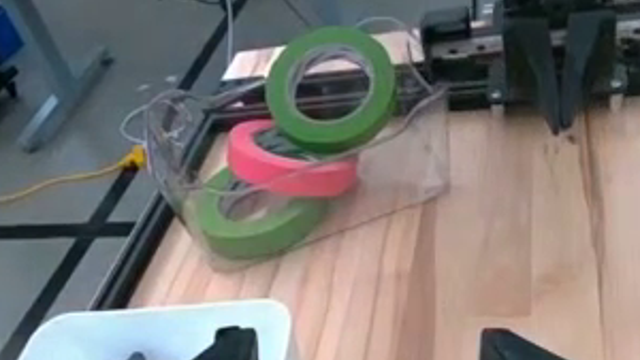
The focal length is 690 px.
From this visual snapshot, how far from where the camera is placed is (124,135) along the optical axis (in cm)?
264.7

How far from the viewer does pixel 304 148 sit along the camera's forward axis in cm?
62.7

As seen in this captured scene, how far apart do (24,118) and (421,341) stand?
9.327 feet

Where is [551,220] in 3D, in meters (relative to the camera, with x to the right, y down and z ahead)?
(0.187, 0.033, 0.559)

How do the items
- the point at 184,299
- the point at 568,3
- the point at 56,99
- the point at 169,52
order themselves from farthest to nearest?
1. the point at 169,52
2. the point at 56,99
3. the point at 184,299
4. the point at 568,3

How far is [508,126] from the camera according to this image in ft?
2.202

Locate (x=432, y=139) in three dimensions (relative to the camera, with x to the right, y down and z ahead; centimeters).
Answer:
(9.6, -3.4, 60.3)

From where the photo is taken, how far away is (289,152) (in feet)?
2.056

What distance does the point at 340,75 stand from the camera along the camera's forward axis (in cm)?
66.6

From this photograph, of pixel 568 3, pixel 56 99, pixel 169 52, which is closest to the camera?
pixel 568 3

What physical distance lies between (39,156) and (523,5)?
2.512 meters

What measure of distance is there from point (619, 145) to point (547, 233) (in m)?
0.123

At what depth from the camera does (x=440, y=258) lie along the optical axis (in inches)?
21.91

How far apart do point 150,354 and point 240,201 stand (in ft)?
0.589

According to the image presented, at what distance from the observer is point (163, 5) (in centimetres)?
358.2

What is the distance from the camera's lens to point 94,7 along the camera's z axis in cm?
380.9

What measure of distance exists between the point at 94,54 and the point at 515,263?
3.045 m

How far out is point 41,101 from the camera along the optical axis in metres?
3.064

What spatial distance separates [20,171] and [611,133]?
2435 millimetres

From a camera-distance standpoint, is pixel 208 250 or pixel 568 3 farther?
pixel 208 250

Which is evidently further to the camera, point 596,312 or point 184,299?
point 184,299

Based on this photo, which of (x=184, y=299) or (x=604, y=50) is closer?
(x=604, y=50)

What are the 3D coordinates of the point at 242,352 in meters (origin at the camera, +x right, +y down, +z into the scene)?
(-0.011, 0.024, 0.094)
